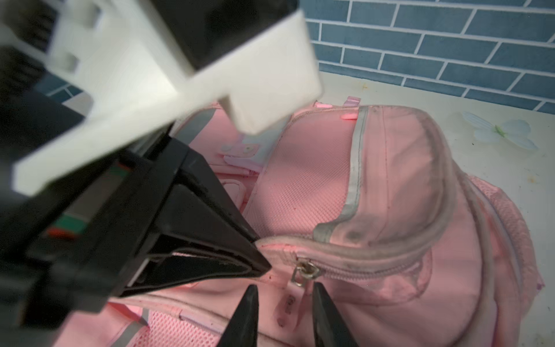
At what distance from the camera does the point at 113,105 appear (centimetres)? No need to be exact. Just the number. 6
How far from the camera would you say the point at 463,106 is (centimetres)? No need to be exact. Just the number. 40
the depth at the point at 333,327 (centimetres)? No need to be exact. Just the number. 7
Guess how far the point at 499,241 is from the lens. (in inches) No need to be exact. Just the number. 6
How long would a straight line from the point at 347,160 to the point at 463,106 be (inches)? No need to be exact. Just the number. 15
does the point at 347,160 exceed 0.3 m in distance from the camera No.
